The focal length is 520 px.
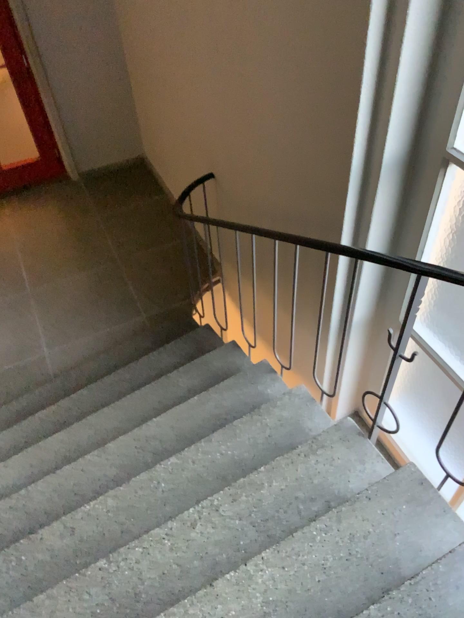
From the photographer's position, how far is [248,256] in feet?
9.11

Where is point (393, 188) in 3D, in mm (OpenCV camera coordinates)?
(614, -431, 1950)

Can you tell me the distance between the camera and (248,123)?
2.56 meters

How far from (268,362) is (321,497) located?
0.93 meters

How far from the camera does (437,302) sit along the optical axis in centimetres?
219

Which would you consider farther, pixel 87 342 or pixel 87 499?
pixel 87 342

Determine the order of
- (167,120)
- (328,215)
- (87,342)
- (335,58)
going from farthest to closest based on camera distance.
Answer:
(167,120), (87,342), (328,215), (335,58)

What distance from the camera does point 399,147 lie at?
5.95ft

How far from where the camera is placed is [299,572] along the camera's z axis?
5.23 feet

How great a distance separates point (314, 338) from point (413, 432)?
3.15ft

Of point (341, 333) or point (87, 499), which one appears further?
point (341, 333)

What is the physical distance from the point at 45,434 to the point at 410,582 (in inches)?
78.9

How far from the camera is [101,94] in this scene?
4613 millimetres

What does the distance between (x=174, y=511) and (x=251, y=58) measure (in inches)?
76.7

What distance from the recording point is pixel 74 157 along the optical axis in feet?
16.0

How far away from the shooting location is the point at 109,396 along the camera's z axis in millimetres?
3012

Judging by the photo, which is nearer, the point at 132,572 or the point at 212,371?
the point at 132,572

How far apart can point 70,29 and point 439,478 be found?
164 inches

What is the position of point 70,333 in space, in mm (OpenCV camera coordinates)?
(-1160, 221, 3732)

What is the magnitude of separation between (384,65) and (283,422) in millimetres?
1455

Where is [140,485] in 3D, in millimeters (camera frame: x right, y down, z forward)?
(-381, 767, 2170)

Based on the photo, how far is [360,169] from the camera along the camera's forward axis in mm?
1874

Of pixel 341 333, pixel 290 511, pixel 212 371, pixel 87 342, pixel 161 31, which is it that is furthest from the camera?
pixel 87 342
